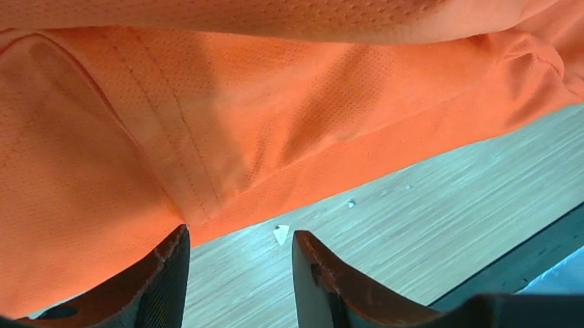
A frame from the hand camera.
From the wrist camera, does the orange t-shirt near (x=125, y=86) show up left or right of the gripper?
left
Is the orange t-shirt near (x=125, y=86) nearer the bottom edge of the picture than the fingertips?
no
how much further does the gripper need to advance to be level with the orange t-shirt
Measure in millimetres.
8
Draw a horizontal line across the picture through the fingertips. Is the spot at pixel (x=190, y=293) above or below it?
below
